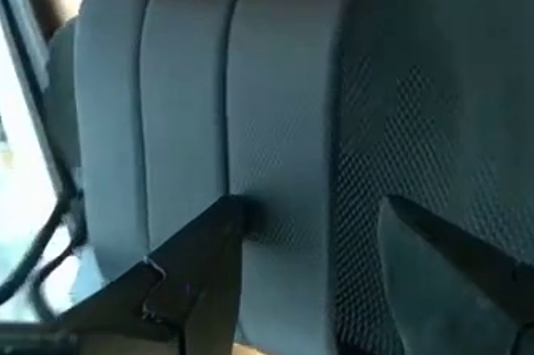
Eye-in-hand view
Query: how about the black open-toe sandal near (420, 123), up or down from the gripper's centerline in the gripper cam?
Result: up
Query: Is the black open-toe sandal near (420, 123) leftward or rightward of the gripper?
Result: right
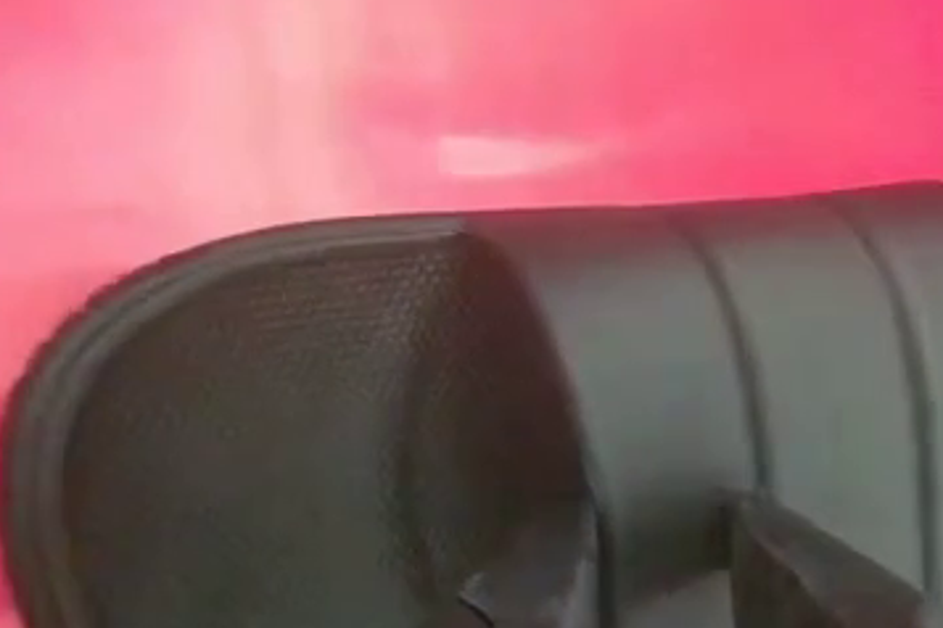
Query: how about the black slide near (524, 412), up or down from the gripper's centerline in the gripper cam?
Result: up
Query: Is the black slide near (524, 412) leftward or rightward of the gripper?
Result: left
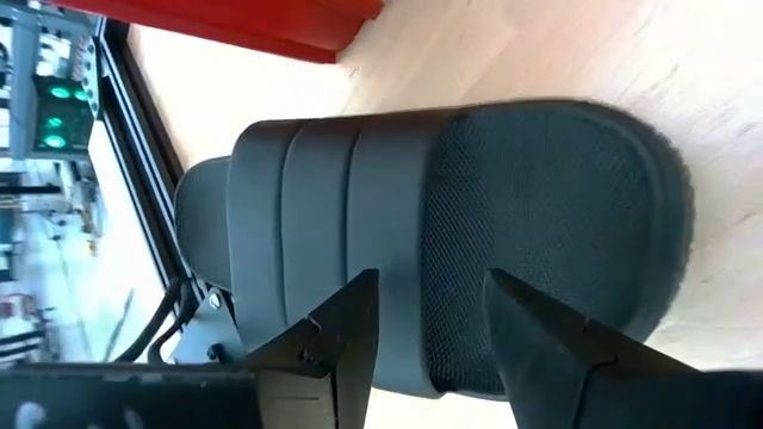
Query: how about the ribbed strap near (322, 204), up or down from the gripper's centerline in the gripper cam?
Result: up
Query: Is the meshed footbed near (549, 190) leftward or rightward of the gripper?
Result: right
